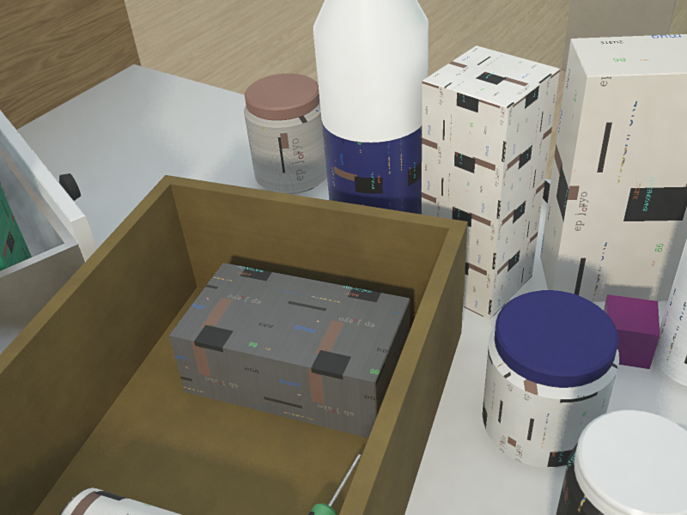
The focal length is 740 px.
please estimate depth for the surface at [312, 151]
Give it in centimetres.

77.3 centimeters

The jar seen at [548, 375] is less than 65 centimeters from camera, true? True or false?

True

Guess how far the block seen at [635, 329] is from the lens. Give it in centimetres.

56.8 centimeters

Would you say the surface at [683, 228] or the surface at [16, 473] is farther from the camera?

The surface at [683, 228]

